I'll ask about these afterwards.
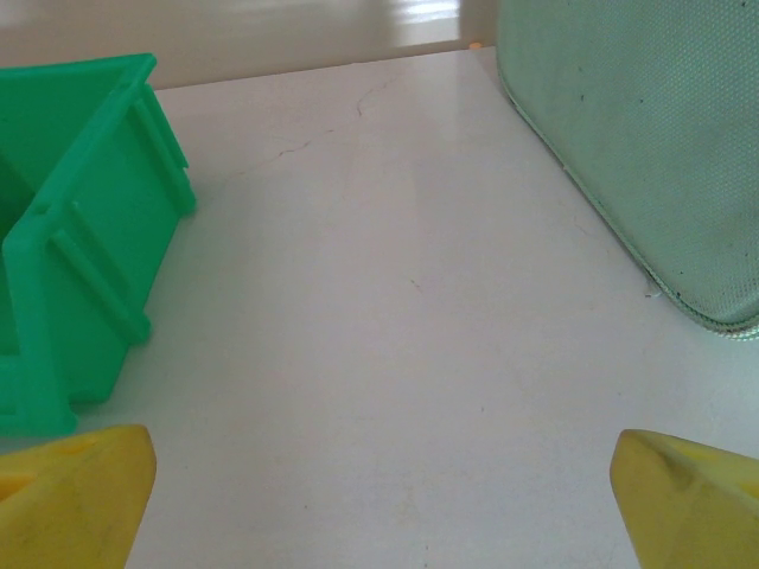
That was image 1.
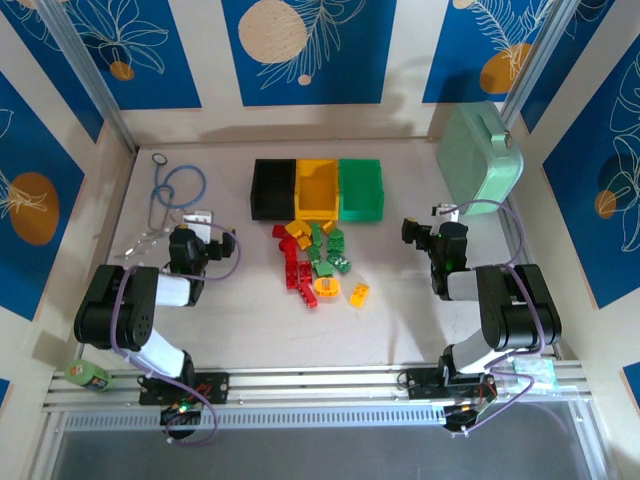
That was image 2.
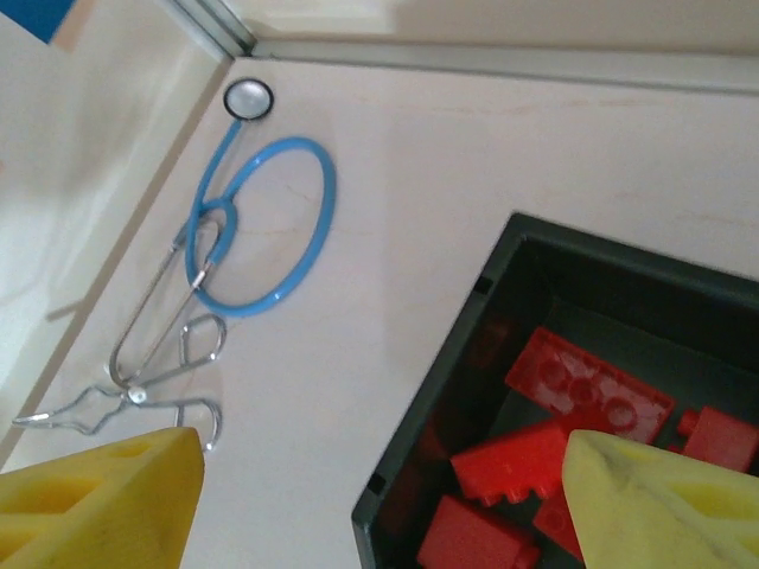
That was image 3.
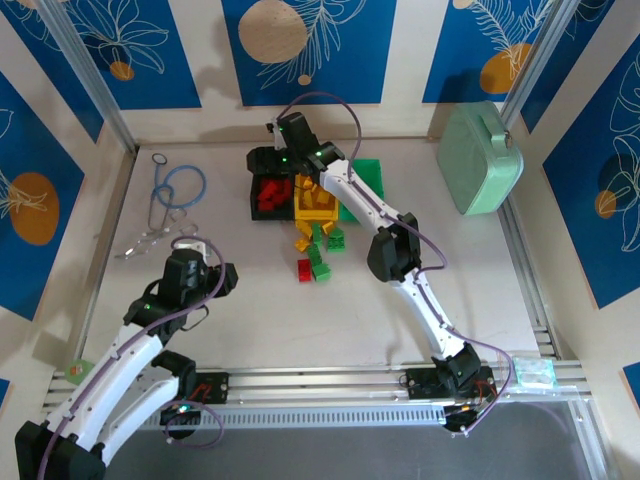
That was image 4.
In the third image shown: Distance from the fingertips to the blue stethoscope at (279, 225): 0.31 m.
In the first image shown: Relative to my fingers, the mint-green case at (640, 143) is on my right.
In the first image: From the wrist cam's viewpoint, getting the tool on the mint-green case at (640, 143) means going up.
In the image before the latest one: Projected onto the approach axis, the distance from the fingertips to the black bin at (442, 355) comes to 0.09 m.
